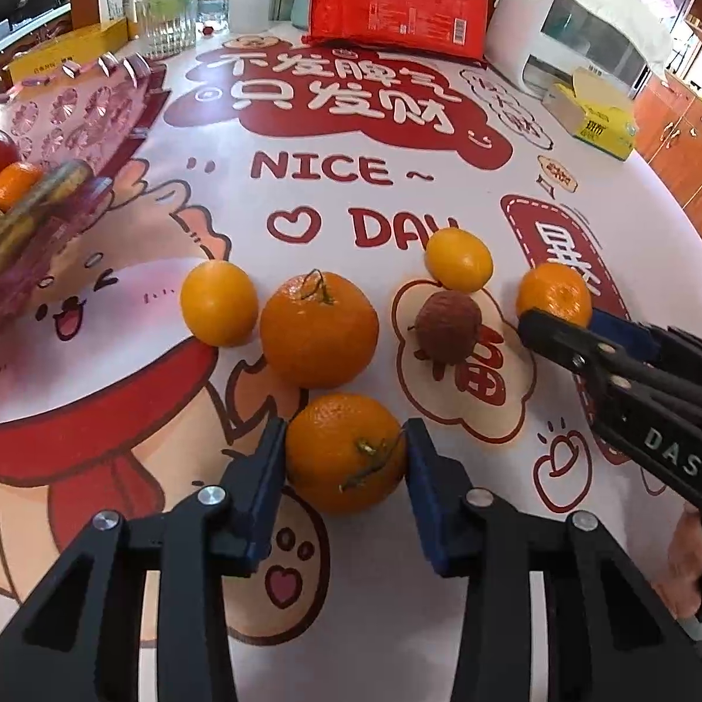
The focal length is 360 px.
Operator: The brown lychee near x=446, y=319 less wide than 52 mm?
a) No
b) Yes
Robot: b
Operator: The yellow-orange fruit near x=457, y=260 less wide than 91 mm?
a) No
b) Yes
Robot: b
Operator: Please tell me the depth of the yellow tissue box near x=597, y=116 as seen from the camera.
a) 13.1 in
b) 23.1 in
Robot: a
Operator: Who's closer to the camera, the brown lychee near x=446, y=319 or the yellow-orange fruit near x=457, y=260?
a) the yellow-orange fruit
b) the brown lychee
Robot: b
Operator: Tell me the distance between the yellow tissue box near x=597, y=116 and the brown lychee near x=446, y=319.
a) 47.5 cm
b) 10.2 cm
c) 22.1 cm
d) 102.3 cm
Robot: a
